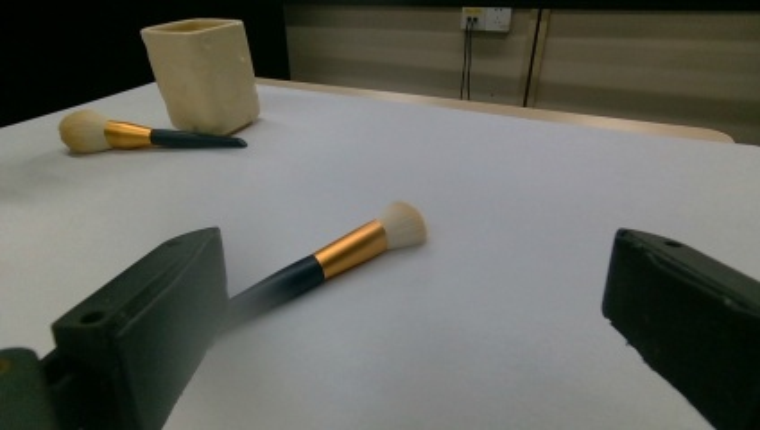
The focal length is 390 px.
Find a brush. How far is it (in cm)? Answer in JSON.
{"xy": [94, 133], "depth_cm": 39.1}
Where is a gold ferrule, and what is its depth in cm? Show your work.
Pixel: (362, 244)
Opposite edges: (322, 264), (384, 233)
Size in the image = √((384 - 322)² + (264 - 233)²) = 69 px
Real size ≈ 4.3 cm
Depth = focal length · real size / size in the image = 390 · 4.3 / 69 = 24.3 cm
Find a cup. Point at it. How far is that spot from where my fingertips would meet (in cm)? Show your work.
Where the fingertips would meet: at (409, 237), depth ≈ 11.2 cm
Cup: at (199, 52), depth ≈ 37.2 cm
Forward = object depth - fingertip depth = 37.2 - 11.2 = 26.0 cm
Right of the fingertips ≈ -18.1 cm
Down from the fingertips ≈ -16.2 cm
Distance = √(forward² + right² + down²) = √(26.0² + (-18.1)² + (-16.2)²) = 35.6 cm
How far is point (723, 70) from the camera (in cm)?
120.3
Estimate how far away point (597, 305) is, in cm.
20.6
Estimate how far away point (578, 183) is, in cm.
31.2
